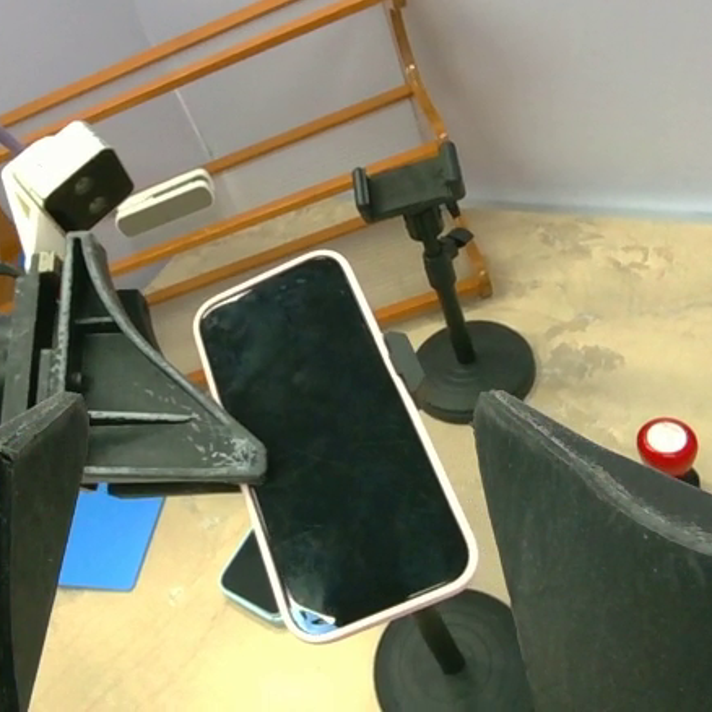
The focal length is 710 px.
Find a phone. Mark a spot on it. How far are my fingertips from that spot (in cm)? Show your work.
Where the fingertips would meet: pixel (280, 405), depth ≈ 15.0 cm
Phone: pixel (363, 532), depth ≈ 25.1 cm
Ahead = object depth - fingertip depth = 25.1 - 15.0 = 10.1 cm
Right of the fingertips ≈ 2.8 cm
Down from the fingertips ≈ 5.5 cm
Straight-line distance = sqrt(ahead^2 + right^2 + down^2) = sqrt(10.1^2 + 2.8^2 + 5.5^2) = 11.8 cm
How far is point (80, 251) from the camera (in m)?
0.284
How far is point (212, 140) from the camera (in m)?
0.952
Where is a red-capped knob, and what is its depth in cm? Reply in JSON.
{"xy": [664, 434], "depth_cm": 45.2}
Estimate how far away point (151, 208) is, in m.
0.709
